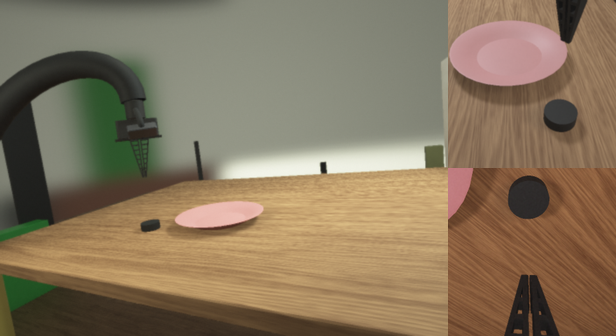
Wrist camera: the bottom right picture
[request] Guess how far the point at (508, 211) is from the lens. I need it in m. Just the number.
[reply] 0.267
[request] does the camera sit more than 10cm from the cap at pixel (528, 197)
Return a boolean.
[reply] true
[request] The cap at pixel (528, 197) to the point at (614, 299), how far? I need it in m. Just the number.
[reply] 0.274
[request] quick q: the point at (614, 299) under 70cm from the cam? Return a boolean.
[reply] true
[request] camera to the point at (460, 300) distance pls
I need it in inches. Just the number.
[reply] 15.1
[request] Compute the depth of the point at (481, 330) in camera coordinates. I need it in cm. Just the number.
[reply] 45.5
